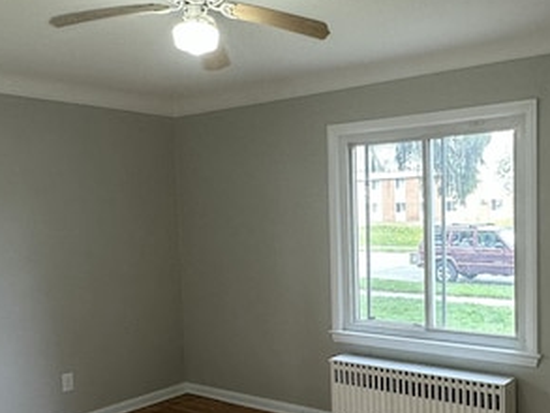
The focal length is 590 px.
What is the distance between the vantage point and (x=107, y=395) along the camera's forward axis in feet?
15.3

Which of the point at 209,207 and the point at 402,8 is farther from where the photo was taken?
the point at 209,207

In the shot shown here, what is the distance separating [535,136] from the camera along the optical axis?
313 cm

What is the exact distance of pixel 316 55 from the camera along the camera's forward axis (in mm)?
3602

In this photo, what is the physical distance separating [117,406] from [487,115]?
3461mm

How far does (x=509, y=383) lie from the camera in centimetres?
312

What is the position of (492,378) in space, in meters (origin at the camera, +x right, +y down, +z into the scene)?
(1.25, 0.99, 3.21)

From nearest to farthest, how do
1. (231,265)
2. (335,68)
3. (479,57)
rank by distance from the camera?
1. (479,57)
2. (335,68)
3. (231,265)

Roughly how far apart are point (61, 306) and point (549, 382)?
3318 mm

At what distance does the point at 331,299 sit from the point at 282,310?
0.47m

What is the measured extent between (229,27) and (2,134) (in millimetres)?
1942

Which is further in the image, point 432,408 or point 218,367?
point 218,367

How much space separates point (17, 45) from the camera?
348cm

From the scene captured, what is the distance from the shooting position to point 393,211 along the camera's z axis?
3.88 meters

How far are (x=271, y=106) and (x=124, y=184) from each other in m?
1.31

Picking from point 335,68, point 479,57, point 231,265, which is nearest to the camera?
point 479,57

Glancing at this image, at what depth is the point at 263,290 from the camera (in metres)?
4.56

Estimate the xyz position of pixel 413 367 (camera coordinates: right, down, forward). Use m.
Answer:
(0.87, 1.00, 3.56)

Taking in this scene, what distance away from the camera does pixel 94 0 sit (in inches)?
107

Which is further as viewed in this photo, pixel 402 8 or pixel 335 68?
pixel 335 68

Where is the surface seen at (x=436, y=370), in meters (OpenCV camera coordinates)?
(0.98, 1.00, 3.45)

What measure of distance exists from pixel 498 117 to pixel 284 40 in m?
1.28

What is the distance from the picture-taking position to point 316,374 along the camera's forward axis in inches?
167
